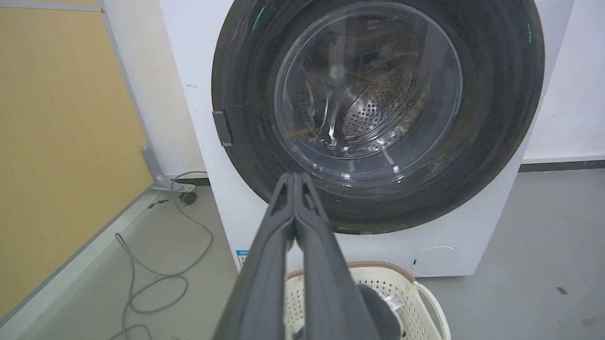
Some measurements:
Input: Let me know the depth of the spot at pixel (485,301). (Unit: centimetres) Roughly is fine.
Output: The camera is 57 centimetres from the spot at pixel (485,301).
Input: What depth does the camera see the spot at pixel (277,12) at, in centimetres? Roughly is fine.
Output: 32 centimetres, roughly.
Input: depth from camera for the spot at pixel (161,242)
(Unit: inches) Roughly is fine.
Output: I'd estimate 34 inches.
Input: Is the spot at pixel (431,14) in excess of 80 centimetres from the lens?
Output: No.
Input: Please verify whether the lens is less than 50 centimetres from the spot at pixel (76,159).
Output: No.
